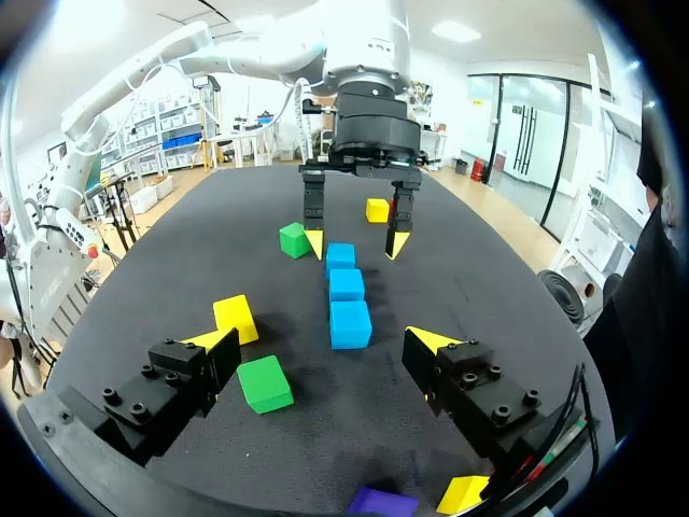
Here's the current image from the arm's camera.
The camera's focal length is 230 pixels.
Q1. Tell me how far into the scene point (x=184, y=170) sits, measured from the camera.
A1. Roughly 358.1 centimeters.

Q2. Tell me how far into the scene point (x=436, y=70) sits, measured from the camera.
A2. Roughly 316.5 centimeters.

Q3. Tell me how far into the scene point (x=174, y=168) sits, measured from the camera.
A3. Roughly 374.7 centimeters.

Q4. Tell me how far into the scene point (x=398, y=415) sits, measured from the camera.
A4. Roughly 12.9 centimeters.

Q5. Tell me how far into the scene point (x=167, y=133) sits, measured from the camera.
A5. Roughly 333.9 centimeters.

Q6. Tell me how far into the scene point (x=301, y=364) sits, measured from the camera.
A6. Roughly 16.7 centimeters.

